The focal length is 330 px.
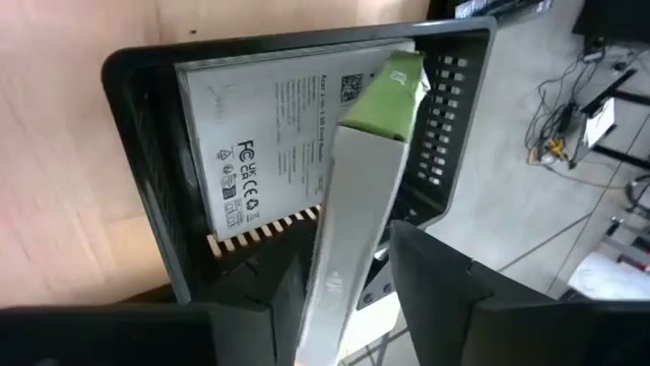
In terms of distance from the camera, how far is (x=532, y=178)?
2.579 metres

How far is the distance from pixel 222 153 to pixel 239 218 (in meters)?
0.038

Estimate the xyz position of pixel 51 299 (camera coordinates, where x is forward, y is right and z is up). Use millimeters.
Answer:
(151, -126, -55)

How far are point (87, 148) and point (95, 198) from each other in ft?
0.074

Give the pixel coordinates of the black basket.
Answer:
(152, 203)

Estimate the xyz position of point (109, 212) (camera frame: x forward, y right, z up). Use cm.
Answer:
(14.5, -9.5, -1.4)

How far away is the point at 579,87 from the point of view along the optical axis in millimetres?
2292

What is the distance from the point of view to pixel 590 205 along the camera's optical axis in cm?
381.3

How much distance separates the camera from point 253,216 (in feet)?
0.543

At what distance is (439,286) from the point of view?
0.071 meters

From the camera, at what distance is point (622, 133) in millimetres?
2783

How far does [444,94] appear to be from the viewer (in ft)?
0.611

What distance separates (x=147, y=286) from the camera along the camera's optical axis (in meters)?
0.175

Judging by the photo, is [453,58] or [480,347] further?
[453,58]

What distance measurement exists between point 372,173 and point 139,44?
10.5 cm

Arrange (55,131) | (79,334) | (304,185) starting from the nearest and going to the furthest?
(79,334)
(55,131)
(304,185)

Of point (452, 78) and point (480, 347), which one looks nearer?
point (480, 347)

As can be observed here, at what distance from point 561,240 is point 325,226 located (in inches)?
184.03

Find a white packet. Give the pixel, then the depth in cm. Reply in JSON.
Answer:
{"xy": [349, 234], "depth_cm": 8.0}
